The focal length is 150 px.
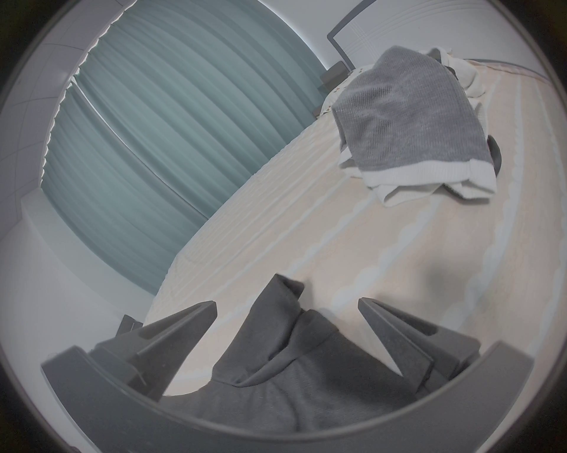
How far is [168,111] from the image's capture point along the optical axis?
2.846ft

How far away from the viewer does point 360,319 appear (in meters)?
0.107

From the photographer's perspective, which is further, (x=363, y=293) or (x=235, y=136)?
(x=235, y=136)

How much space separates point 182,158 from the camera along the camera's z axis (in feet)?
3.593

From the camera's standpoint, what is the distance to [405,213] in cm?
13.6

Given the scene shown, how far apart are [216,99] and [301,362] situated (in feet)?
4.891

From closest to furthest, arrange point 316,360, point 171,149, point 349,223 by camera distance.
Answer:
point 316,360
point 349,223
point 171,149

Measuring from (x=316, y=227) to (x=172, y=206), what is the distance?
1.529m

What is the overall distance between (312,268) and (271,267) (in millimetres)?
74

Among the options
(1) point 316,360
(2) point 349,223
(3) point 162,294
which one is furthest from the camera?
(3) point 162,294

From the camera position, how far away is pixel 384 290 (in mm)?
109

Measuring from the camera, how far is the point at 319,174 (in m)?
0.328

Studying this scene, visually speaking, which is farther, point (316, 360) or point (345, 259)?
point (345, 259)

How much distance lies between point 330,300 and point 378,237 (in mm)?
82

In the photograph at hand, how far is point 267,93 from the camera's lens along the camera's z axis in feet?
3.278

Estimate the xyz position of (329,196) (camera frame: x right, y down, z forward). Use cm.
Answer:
(7.8, -5.0, 25.1)

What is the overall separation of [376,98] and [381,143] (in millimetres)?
63

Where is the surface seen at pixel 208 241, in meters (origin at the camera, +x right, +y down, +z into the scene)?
(-0.326, 0.068, 0.626)

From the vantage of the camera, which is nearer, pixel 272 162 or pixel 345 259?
pixel 345 259

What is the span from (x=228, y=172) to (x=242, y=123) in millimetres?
433

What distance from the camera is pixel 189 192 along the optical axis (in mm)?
1245

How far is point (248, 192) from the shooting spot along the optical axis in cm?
72.2

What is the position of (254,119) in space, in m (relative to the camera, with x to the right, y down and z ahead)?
(-0.235, -0.874, 1.082)
